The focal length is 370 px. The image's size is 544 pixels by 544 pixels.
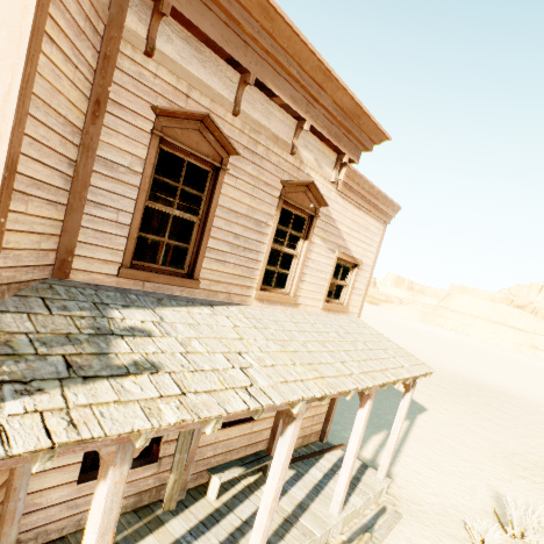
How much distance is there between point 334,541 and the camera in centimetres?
668

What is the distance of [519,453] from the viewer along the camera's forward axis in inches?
569

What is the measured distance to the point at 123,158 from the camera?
450cm

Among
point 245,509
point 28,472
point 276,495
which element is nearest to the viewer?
point 28,472

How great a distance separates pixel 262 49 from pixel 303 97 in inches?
43.9

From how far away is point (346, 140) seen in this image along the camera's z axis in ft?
24.3

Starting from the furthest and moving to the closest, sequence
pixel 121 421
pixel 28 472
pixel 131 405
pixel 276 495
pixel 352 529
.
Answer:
pixel 352 529, pixel 276 495, pixel 28 472, pixel 131 405, pixel 121 421

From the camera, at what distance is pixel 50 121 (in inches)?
138

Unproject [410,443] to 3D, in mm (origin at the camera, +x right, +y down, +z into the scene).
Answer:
(4888, 6058, 12561)

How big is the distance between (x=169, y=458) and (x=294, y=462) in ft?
11.6

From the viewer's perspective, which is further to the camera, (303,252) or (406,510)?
(406,510)

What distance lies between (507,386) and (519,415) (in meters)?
11.3

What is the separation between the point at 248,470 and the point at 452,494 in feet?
21.5

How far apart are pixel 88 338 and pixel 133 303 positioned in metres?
1.12

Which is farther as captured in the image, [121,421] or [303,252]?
[303,252]

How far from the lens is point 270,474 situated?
197 inches

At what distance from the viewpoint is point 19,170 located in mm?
3211

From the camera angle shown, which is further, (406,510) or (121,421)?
(406,510)

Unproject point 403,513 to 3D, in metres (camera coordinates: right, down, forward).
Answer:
(3.08, 5.64, 8.20)

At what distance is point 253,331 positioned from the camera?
5535 millimetres

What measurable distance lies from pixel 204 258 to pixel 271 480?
3340 millimetres

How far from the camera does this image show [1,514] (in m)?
4.17

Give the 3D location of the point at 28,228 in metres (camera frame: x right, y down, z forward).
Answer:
(-2.26, -0.39, 3.52)
